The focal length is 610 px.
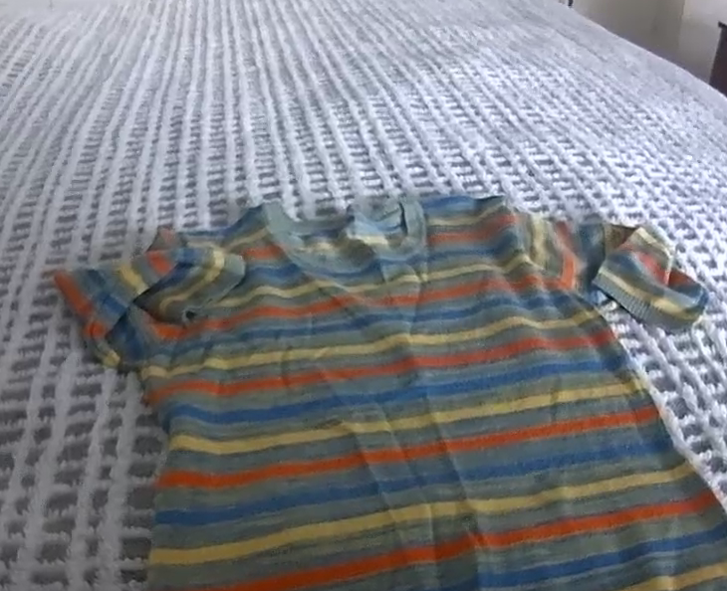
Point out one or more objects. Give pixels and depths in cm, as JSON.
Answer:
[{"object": "white-and-grey woven bedspread", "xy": [304, 111], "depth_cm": 80.9}, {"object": "striped knit T-shirt", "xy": [401, 480], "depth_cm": 33.8}]

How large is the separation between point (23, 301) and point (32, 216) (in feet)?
0.542

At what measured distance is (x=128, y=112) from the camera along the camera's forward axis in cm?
82.5

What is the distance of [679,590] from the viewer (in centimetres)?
28.0

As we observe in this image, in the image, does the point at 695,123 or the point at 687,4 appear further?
the point at 687,4

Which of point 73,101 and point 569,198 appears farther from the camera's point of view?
point 73,101

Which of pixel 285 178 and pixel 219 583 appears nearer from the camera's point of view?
pixel 219 583

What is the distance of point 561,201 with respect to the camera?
628 mm

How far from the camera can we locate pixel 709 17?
2.613 meters

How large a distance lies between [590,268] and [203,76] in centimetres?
70.6

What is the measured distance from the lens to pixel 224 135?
2.445 feet

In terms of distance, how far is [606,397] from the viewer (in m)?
0.399

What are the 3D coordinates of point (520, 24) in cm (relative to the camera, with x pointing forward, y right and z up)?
(129.9, 36.8, 64.7)

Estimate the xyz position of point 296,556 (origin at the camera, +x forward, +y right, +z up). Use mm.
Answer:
(294, -34, -135)

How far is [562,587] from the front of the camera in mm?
283

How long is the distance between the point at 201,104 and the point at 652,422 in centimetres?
72.2

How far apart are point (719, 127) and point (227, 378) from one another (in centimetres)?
94.3

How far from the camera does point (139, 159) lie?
692 millimetres
